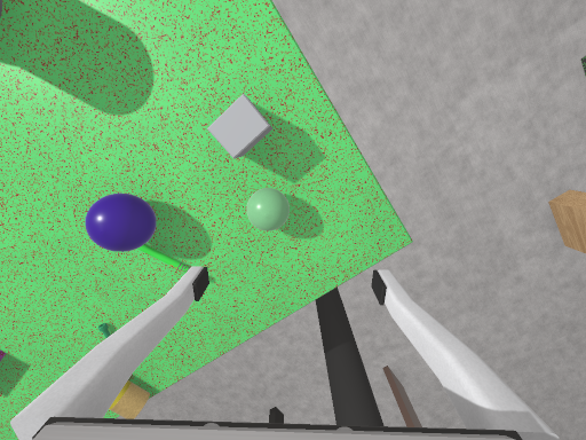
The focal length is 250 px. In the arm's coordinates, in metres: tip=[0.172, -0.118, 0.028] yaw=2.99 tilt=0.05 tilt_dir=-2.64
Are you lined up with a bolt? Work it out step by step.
Bolt: pixel (104, 330)
Spot straight below the gripper: (289, 220)
Gap right in the image: about -0.228 m
Gap up in the image: about -0.143 m
Image right, in the arm's axes = (cos(yaw), sin(yaw)) = (cos(2.99), sin(2.99)) = (-0.989, 0.151)
Image up, in the arm's axes = (-sin(yaw), cos(yaw)) = (-0.151, -0.989)
Move = gap right * image right + gap up * image up = -0.228 * (-0.989, 0.151) + (-0.143) * (-0.151, -0.989) = (0.247, 0.107) m
Goal = tip + move = (0.172, -0.118) + (0.247, 0.107) = (0.419, -0.011) m
Distance to move = sqrt(0.247^2 + 0.107^2) = 0.269 m
Lined up (within 0.02 m)? 0.269 >= 0.02, so no
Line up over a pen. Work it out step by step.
Pen: pixel (164, 258)
Spot straight below the gripper: (289, 220)
Gap right in the image: about -0.140 m
Gap up in the image: about -0.044 m
Image right, in the arm's axes = (cos(yaw), sin(yaw)) = (cos(2.99), sin(2.99)) = (-0.989, 0.151)
Image up, in the arm's axes = (-sin(yaw), cos(yaw)) = (-0.151, -0.989)
Move = gap right * image right + gap up * image up = -0.140 * (-0.989, 0.151) + (-0.044) * (-0.151, -0.989) = (0.145, 0.022) m
Goal = tip + move = (0.172, -0.118) + (0.145, 0.022) = (0.317, -0.096) m
Distance to move = sqrt(0.145^2 + 0.022^2) = 0.147 m
Lined up to begin with (within 0.02 m)? 0.147 >= 0.02, so no
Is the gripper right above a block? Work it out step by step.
Block: pixel (239, 127)
Spot straight below the gripper: (289, 220)
Gap right in the image: about -0.041 m
Gap up in the image: about 0.093 m
Image right, in the arm's axes = (cos(yaw), sin(yaw)) = (cos(2.99), sin(2.99)) = (-0.989, 0.151)
Image up, in the arm's axes = (-sin(yaw), cos(yaw)) = (-0.151, -0.989)
Move = gap right * image right + gap up * image up = -0.041 * (-0.989, 0.151) + 0.093 * (-0.151, -0.989) = (0.027, -0.098) m
Goal = tip + move = (0.172, -0.118) + (0.027, -0.098) = (0.199, -0.216) m
Distance to move = sqrt(0.027^2 + (-0.098)^2) = 0.102 m
Lined up (within 0.02 m)? 0.102 >= 0.02, so no
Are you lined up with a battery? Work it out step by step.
Battery: pixel (129, 401)
Spot straight below the gripper: (289, 220)
Gap right in the image: about -0.203 m
Gap up in the image: about -0.237 m
Image right, in the arm's axes = (cos(yaw), sin(yaw)) = (cos(2.99), sin(2.99)) = (-0.989, 0.151)
Image up, in the arm's axes = (-sin(yaw), cos(yaw)) = (-0.151, -0.989)
Move = gap right * image right + gap up * image up = -0.203 * (-0.989, 0.151) + (-0.237) * (-0.151, -0.989) = (0.237, 0.204) m
Goal = tip + move = (0.172, -0.118) + (0.237, 0.204) = (0.409, 0.086) m
Distance to move = sqrt(0.237^2 + 0.204^2) = 0.313 m
Lined up (within 0.02 m)? 0.313 >= 0.02, so no
